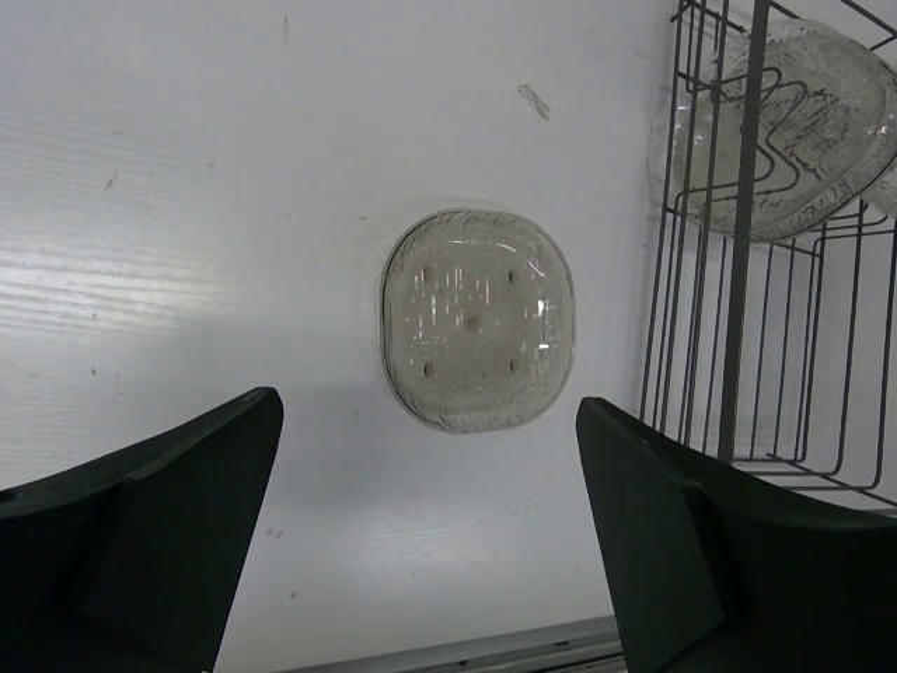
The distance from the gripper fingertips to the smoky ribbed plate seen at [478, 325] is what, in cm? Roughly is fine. The fingertips are 23 cm from the smoky ribbed plate seen at [478, 325].
